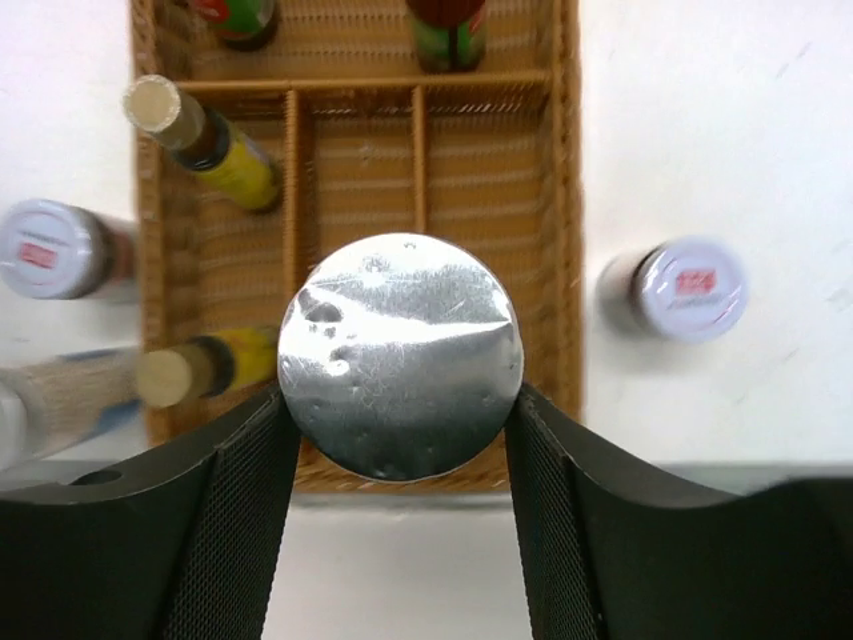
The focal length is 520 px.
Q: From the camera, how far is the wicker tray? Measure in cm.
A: 39.3 cm
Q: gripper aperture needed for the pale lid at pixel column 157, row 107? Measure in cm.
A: 2.5 cm
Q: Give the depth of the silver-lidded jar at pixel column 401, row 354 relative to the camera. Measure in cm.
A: 11.8 cm
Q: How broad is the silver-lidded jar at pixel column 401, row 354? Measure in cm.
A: 5.6 cm
